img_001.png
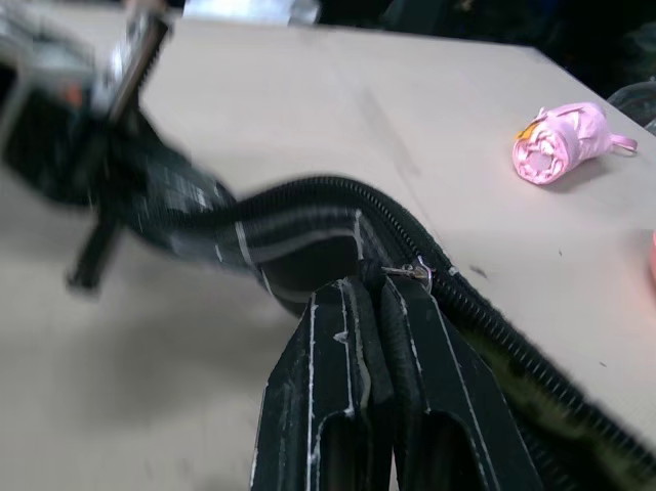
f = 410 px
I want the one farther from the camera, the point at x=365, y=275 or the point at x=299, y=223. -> The point at x=299, y=223.
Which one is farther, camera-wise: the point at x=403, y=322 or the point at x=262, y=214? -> The point at x=262, y=214.
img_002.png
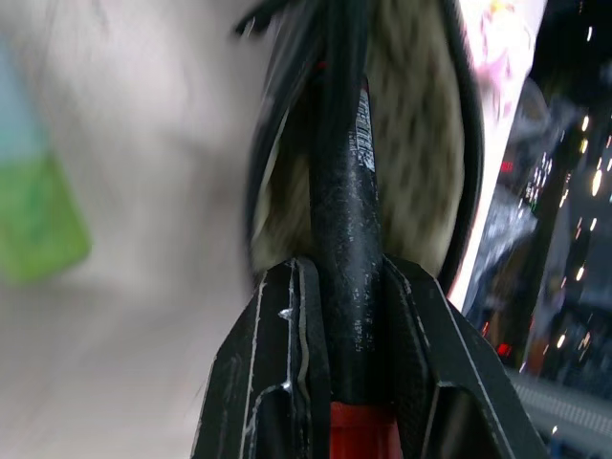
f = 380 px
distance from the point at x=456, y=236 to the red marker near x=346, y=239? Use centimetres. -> About 4.2cm.
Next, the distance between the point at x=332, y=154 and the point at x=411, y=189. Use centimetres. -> About 3.1cm.
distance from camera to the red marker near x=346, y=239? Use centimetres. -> About 8.9cm.
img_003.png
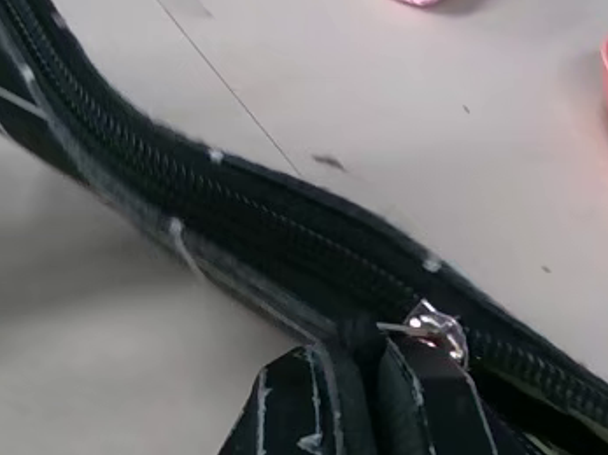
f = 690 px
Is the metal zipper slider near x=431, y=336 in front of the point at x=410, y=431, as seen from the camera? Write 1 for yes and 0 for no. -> 0
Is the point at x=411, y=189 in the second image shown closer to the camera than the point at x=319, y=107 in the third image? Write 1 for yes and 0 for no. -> 1
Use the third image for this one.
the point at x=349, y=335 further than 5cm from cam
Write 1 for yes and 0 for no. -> 1
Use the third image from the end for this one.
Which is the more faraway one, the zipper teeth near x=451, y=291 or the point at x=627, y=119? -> The point at x=627, y=119.
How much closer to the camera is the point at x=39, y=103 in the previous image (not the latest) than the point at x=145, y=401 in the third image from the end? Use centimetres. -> 6.4cm.
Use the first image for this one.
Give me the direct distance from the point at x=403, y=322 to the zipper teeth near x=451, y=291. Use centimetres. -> About 2.3cm.
